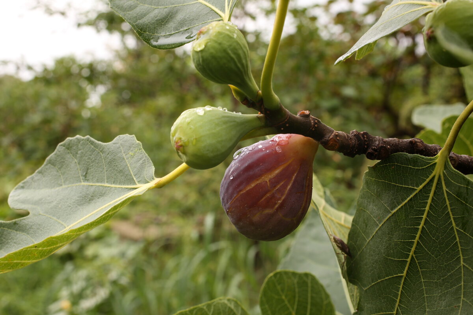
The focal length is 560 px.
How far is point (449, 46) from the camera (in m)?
0.213
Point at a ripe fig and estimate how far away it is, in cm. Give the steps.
Position in the image: (270, 186)
Endpoints: (241, 233), (300, 135)
Span in pixels = √((300 - 241)² + (233 - 135)²) = 114 px
True span ≈ 5.5 cm
Distance = focal length × true span / span in pixels = 560 × 5.5 / 114 = 27.0 cm
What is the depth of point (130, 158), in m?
0.296
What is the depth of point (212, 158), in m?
0.237
